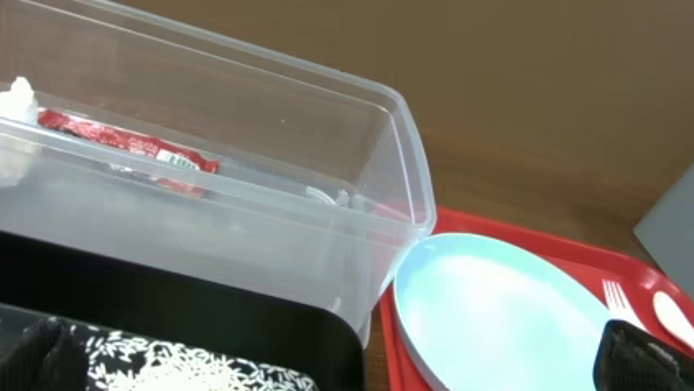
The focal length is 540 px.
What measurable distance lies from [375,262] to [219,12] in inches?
15.56

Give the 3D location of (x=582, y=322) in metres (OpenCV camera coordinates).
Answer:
(0.173, 0.093, 0.399)

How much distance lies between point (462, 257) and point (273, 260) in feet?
0.623

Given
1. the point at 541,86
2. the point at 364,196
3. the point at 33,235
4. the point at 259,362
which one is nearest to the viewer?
the point at 33,235

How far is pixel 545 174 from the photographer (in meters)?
0.646

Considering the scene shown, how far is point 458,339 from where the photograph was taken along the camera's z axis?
356 mm

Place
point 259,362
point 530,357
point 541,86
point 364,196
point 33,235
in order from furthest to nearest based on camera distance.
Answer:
point 541,86, point 364,196, point 530,357, point 259,362, point 33,235

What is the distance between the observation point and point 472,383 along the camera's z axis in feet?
1.076

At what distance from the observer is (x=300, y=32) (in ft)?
1.889

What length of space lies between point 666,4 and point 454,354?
488 mm

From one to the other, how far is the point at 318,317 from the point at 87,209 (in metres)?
0.127

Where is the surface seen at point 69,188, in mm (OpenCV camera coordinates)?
(-130, -4, 249)

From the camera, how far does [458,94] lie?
2.065ft

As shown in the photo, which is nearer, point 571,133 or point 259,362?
point 259,362

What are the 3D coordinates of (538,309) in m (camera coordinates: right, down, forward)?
(0.142, 0.084, 0.404)

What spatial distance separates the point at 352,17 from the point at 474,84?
166 millimetres

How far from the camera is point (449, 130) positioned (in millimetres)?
656

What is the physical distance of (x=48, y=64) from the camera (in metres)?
0.388

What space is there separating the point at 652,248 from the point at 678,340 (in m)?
0.147

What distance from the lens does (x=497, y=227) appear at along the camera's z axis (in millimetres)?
472

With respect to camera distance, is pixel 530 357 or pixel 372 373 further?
pixel 530 357

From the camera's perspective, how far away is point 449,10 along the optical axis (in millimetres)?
572

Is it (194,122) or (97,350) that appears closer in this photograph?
(97,350)
